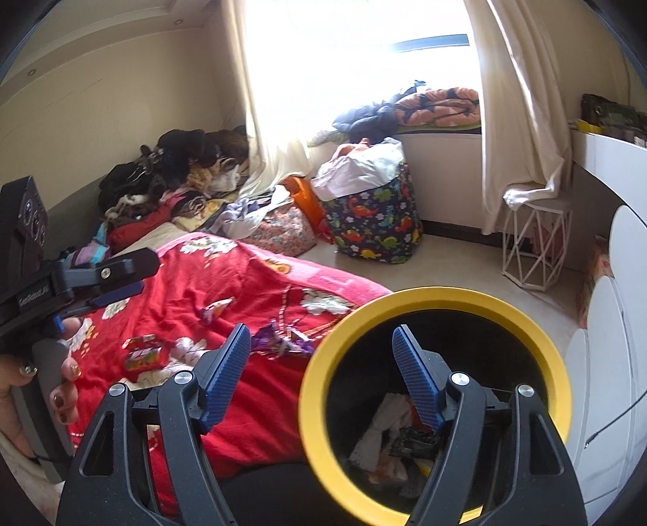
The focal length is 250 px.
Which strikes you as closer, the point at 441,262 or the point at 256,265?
the point at 256,265

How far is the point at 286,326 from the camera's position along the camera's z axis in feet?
1.11

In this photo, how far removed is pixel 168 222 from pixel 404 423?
73.06 inches

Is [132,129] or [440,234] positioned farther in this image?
[132,129]

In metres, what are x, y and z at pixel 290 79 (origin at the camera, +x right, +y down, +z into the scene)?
(-0.263, -1.545, 1.626)

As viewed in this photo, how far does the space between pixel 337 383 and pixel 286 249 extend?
137.8 cm

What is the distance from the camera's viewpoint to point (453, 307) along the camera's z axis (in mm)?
271

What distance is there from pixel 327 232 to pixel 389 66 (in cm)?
131.0

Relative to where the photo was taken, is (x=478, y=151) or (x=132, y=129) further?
(x=132, y=129)

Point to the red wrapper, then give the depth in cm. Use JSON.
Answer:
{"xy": [141, 356], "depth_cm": 27.4}

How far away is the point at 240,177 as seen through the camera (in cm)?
178.4

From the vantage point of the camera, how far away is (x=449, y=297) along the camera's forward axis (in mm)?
273

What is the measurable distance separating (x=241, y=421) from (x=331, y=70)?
2.13m

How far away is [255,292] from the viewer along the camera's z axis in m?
0.41

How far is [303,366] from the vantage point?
277 mm

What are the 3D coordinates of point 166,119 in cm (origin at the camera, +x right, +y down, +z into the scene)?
(-162.7, -152.7, 189.0)

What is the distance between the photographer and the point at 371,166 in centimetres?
108.1

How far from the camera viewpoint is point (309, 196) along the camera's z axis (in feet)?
5.83
